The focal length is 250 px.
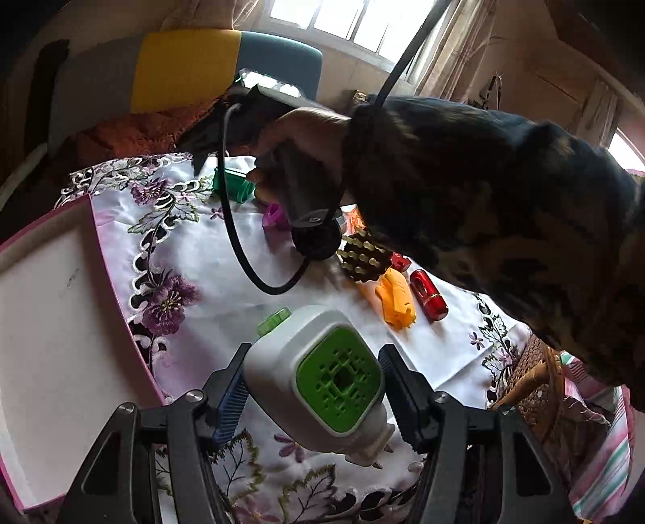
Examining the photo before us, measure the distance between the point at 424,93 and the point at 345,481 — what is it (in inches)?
73.61

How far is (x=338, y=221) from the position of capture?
0.267 meters

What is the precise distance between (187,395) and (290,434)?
4.1cm

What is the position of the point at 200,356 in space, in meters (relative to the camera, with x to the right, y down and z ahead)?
(-0.087, 0.056, 0.166)

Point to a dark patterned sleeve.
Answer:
(504,210)

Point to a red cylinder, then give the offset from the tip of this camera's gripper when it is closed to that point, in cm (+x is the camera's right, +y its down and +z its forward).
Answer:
[429,294], offset (13.6, -1.9, 14.9)

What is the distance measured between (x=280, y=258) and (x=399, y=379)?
205 millimetres

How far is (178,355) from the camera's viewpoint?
161 mm

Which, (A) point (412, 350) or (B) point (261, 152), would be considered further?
(A) point (412, 350)

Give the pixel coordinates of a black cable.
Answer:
[238,246]

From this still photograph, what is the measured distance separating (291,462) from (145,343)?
14.2cm

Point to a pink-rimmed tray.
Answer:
(48, 306)

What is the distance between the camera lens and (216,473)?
0.375ft

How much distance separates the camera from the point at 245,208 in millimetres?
312

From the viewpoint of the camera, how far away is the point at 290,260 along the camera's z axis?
27.2 centimetres

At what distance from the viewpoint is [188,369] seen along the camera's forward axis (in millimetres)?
157

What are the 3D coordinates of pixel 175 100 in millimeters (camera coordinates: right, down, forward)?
(-491, -627, 581)

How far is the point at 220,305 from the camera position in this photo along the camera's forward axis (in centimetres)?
20.2

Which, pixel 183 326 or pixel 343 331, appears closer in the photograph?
pixel 343 331

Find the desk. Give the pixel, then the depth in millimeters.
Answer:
(225, 282), 222 millimeters

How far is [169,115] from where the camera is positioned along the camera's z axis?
0.536 metres
